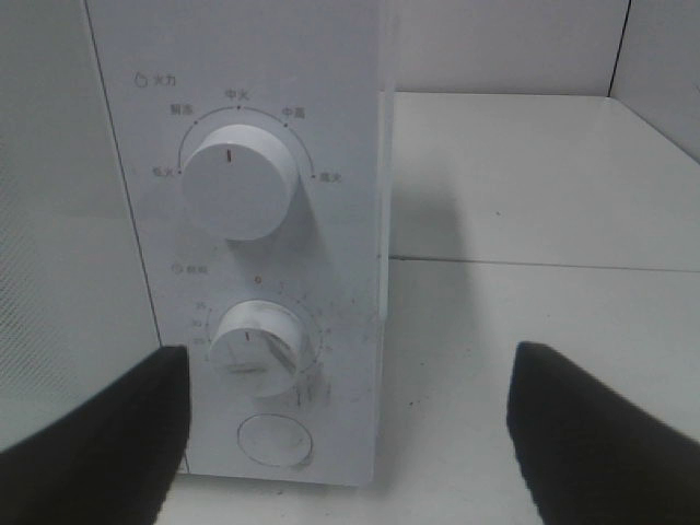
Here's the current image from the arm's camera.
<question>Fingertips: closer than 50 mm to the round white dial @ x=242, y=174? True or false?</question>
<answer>false</answer>
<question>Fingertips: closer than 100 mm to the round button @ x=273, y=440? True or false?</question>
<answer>false</answer>
